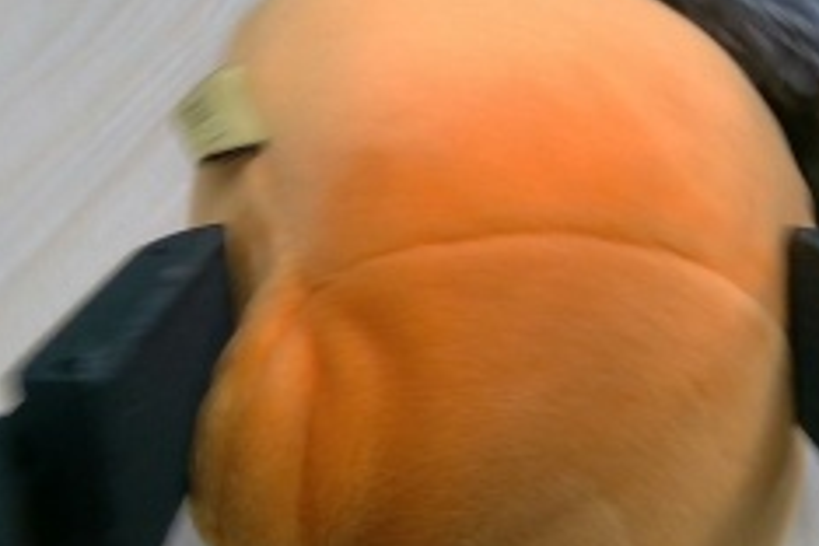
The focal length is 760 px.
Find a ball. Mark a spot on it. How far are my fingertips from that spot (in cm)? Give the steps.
Where the fingertips would meet: at (502, 271), depth ≈ 11.4 cm
Ball: at (502, 288), depth ≈ 8.0 cm
Forward = object depth - fingertip depth = 8.0 - 11.4 = -3.4 cm
Right of the fingertips ≈ -0.3 cm
Down from the fingertips ≈ 0.0 cm
Distance = √(forward² + right² + down²) = √((-3.4)² + (-0.3)² + 0.0²) = 3.4 cm
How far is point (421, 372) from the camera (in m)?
0.078
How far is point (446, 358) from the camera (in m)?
0.078
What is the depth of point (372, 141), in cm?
8.5
